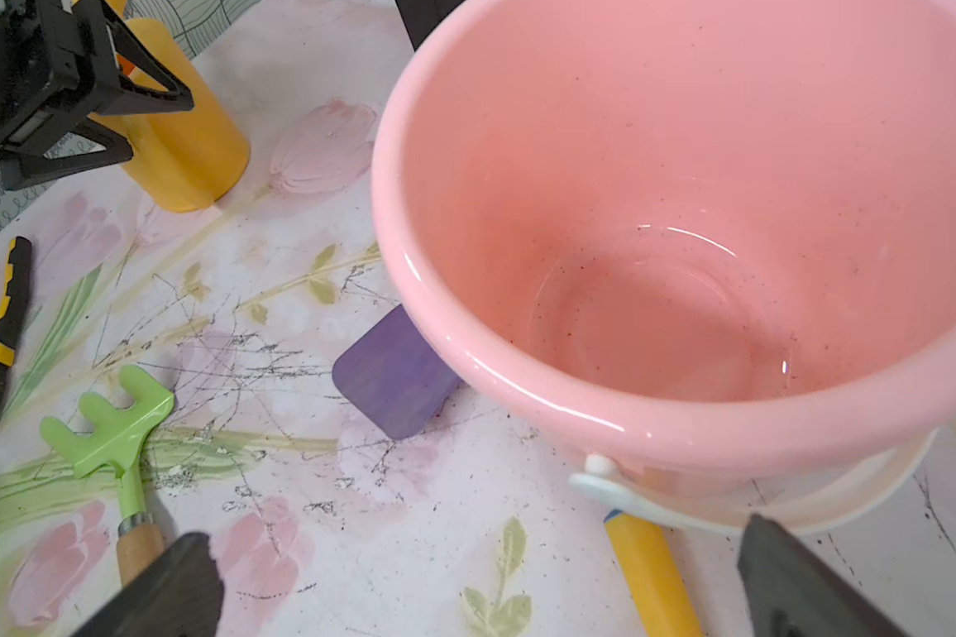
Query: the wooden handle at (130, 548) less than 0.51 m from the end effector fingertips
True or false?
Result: True.
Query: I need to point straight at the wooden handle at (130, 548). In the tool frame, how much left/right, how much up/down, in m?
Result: The in-plane displacement from the gripper axis to the wooden handle at (130, 548) amounts to 0.196 m to the left and 0.198 m down.
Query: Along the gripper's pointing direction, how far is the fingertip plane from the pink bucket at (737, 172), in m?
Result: Along the gripper's pointing direction, the pink bucket at (737, 172) lies ahead of the fingertips by 0.224 m.
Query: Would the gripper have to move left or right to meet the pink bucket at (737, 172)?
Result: In this image, the pink bucket at (737, 172) sits on the gripper's right.
